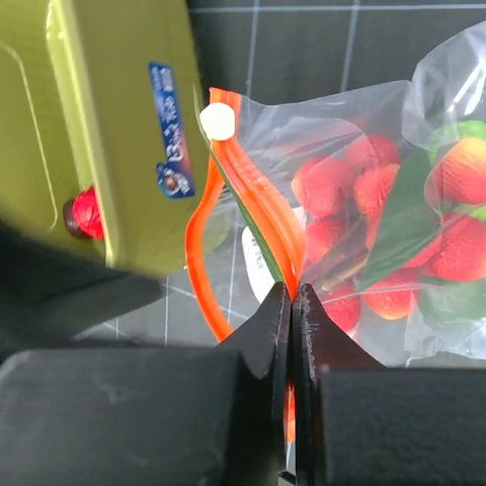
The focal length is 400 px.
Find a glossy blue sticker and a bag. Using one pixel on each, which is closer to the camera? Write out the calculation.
Glossy blue sticker: at (173, 172), depth ≈ 35.1 cm
Bag: at (421, 196), depth ≈ 29.8 cm
Depths: 29.8 < 35.1
Closer to the camera: bag
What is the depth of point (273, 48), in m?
0.377
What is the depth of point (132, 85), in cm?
31.4
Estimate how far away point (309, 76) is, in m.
0.365
